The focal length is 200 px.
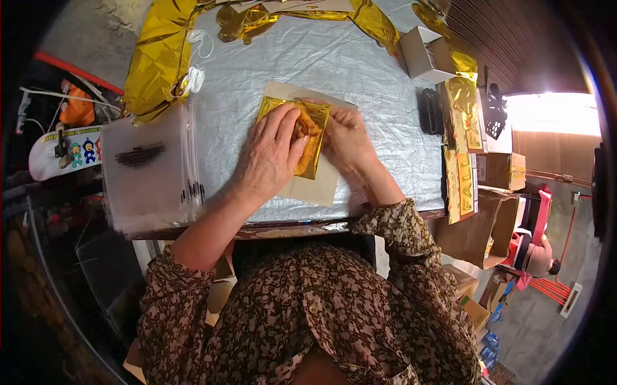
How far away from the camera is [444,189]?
395mm

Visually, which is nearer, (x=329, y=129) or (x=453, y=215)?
(x=329, y=129)

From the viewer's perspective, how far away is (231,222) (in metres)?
0.277

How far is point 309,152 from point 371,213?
0.469ft

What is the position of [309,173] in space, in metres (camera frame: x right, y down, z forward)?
(0.009, -0.031, 0.324)

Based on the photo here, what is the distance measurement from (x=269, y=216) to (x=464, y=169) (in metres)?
0.501

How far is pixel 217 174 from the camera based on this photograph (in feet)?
1.033

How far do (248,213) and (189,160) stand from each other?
5.56 inches

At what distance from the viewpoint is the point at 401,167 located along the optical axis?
1.235 feet

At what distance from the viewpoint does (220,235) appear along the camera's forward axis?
27.0 centimetres

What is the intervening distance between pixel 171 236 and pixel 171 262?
0.242 feet

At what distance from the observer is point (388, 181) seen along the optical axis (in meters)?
0.281

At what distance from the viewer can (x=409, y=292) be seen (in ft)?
0.803

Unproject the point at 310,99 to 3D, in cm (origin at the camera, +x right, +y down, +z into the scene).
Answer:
(1.1, -15.6, 30.8)

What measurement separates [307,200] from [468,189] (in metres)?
0.446

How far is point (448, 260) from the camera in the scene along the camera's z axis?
1.510 metres

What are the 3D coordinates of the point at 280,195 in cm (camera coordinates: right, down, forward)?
(-4.0, 0.7, 34.0)

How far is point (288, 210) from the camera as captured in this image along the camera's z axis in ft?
1.115

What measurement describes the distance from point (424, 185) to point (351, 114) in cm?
25.3
